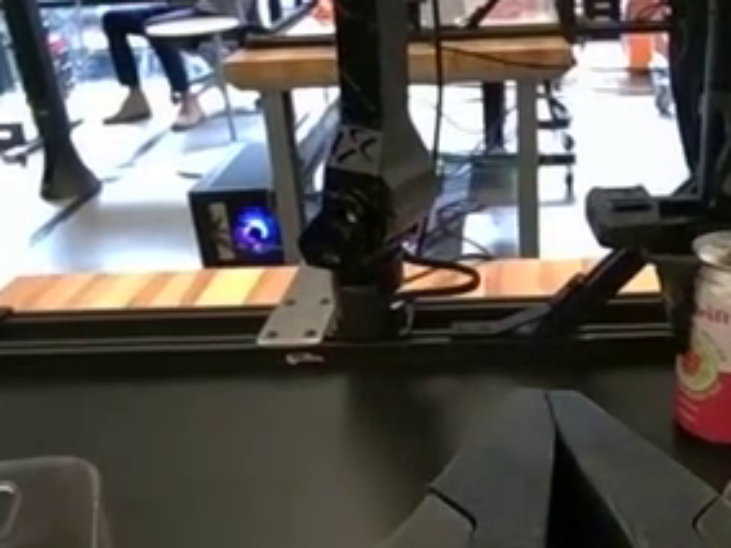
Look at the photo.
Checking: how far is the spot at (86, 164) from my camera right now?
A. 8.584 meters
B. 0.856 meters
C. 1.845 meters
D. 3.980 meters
D

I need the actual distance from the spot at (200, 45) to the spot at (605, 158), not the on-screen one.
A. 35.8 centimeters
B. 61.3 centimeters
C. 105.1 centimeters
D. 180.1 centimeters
D

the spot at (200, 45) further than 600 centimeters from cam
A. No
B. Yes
A

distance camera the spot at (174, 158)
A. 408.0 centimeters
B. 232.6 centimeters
A

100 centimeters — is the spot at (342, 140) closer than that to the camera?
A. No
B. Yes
B

